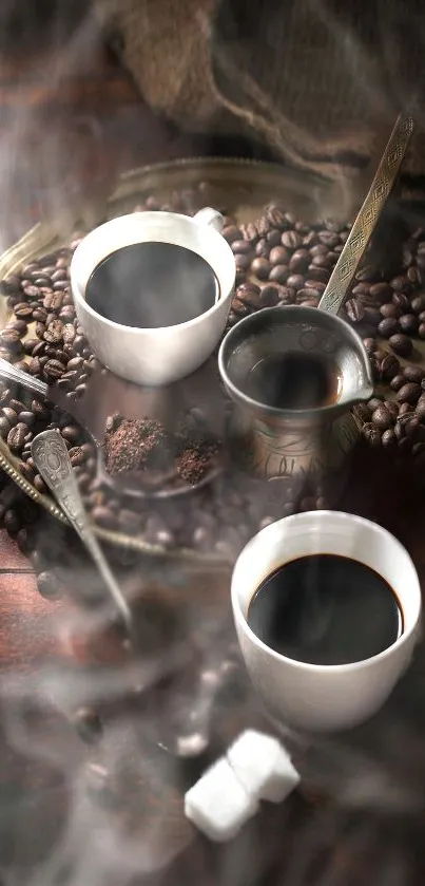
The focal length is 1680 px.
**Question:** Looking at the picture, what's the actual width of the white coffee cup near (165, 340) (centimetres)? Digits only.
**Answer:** 6.1

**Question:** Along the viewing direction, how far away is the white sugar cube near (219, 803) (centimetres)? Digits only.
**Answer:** 51.0

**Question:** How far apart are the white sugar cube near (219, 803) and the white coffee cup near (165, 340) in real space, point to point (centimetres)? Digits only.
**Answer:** 16.0

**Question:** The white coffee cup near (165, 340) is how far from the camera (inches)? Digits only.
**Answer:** 22.7

